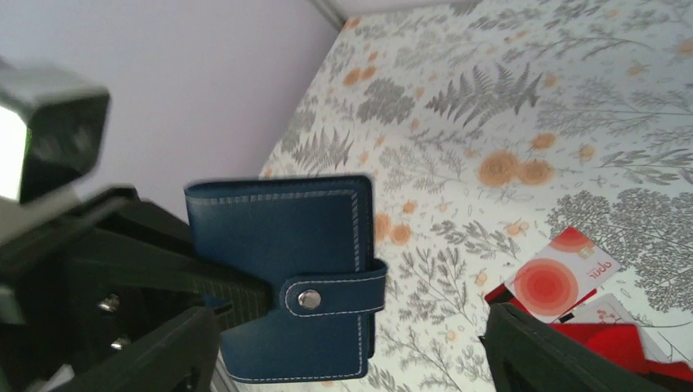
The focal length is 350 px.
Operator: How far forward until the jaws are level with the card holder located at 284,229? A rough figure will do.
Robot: 5 cm
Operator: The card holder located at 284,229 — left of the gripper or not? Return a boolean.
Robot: true
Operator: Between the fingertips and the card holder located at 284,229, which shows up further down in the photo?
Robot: the fingertips
